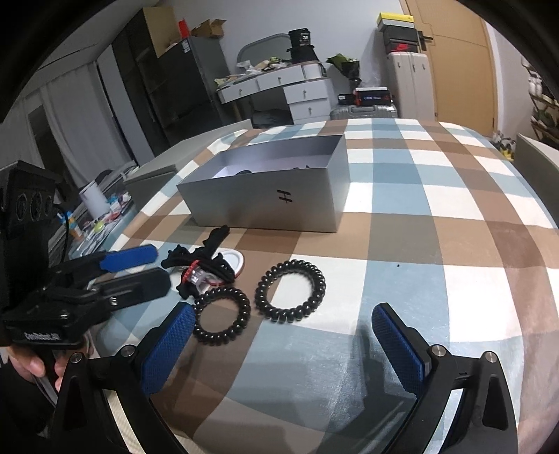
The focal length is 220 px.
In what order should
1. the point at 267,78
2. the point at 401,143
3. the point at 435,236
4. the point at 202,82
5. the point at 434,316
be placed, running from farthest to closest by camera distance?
the point at 202,82 → the point at 267,78 → the point at 401,143 → the point at 435,236 → the point at 434,316

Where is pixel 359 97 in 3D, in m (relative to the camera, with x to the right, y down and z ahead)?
(0.483, -0.942, 1.113)

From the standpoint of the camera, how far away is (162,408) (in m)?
0.100

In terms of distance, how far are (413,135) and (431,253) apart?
1.094ft

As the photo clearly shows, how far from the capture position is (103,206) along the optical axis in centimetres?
86.3

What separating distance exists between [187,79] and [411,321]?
7.639ft

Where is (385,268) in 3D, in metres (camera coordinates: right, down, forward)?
(0.075, 0.019, 0.149)

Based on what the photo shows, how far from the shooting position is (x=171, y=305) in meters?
0.176

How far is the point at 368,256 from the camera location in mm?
162

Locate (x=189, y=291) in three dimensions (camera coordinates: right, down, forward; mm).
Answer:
(-85, 44, 175)

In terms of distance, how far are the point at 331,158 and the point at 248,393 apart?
0.588 feet

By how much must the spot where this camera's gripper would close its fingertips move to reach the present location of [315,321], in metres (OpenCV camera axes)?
(0.019, 0.016, 0.005)

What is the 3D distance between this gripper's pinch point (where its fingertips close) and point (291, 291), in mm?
28

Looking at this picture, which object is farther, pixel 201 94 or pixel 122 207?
pixel 201 94

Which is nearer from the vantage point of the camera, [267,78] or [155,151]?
[267,78]

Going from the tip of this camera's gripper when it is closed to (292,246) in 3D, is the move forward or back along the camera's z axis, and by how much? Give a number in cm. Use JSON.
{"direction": "forward", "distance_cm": 6.4}

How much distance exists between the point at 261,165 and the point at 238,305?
0.195m

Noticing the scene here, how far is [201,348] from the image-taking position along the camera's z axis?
0.447ft

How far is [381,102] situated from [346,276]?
56.65 inches

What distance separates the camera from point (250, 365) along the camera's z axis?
120 mm

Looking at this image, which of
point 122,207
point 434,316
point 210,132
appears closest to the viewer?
point 434,316

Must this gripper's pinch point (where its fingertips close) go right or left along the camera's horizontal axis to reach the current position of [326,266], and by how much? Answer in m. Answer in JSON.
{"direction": "right", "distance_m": 0.031}

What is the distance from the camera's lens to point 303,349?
0.122 m

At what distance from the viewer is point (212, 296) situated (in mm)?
166

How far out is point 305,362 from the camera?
0.376 ft
